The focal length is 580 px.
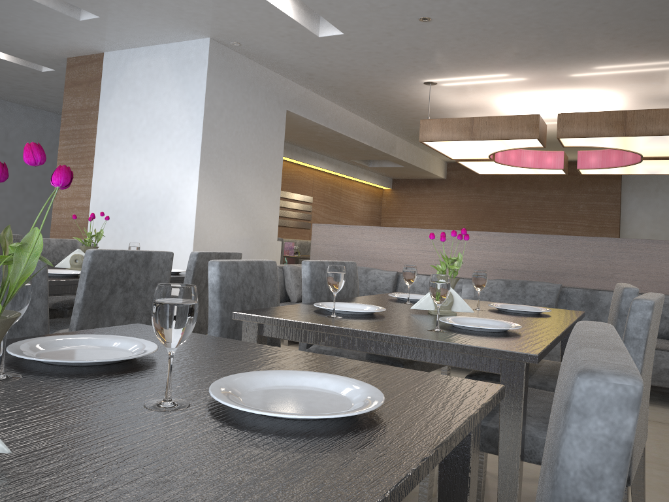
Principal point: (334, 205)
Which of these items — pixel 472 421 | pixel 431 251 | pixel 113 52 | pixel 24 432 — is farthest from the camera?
pixel 113 52

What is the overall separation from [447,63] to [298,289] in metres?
2.40

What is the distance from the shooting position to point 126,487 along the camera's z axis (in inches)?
17.6

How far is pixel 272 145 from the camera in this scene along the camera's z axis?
5764 mm

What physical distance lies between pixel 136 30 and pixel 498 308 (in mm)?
4027

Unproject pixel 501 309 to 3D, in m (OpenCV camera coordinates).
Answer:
(0.58, 0.36, 2.02)

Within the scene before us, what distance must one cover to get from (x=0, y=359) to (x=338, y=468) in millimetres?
485

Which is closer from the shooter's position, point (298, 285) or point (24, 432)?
point (24, 432)

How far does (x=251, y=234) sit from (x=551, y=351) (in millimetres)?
2927

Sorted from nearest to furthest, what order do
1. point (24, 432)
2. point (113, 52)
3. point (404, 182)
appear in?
point (24, 432)
point (113, 52)
point (404, 182)

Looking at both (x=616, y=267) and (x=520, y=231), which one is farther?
(x=520, y=231)

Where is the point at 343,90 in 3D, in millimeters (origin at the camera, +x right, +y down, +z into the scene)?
(103, -1255, 6306)

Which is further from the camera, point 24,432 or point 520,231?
point 520,231

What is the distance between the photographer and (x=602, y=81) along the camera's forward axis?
5.39 m

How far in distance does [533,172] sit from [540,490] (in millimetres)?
7399

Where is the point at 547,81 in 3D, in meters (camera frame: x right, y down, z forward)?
(2.03, -1.18, 5.50)

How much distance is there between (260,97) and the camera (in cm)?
556

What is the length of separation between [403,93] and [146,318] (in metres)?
4.63

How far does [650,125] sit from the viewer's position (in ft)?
15.8

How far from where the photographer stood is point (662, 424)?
3.02 metres

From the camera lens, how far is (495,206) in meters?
10.5

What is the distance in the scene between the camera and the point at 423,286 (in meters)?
4.72

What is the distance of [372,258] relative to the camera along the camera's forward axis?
5148 mm
